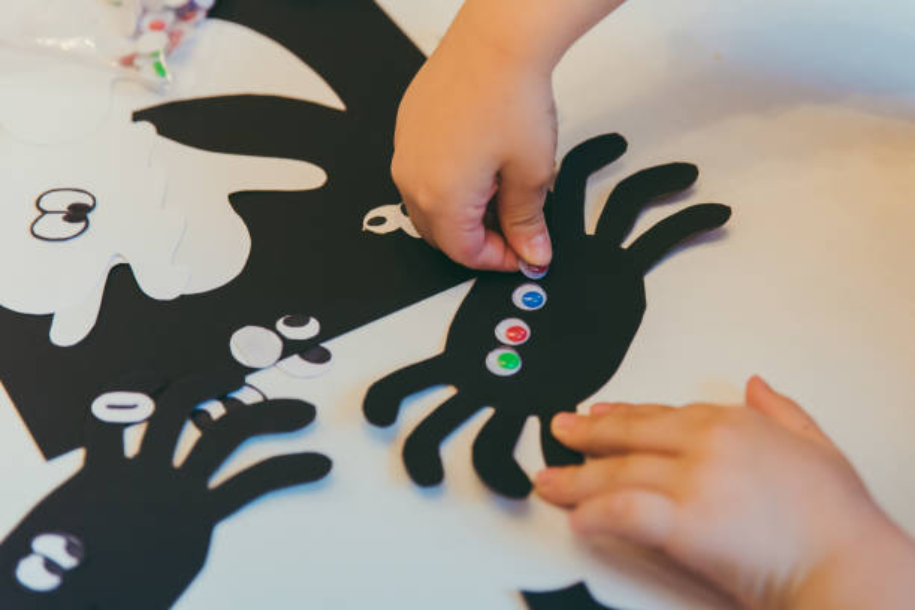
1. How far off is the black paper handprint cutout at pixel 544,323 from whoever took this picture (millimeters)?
404 millimeters, roughly.
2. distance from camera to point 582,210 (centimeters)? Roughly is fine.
I'd say 43 centimeters.
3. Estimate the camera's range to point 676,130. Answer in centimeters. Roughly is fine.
Estimated at 46 centimeters.
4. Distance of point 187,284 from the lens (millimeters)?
The depth is 413 millimeters.
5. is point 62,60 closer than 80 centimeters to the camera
Yes
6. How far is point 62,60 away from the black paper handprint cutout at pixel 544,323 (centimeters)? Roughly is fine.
That's roughly 22 centimeters.
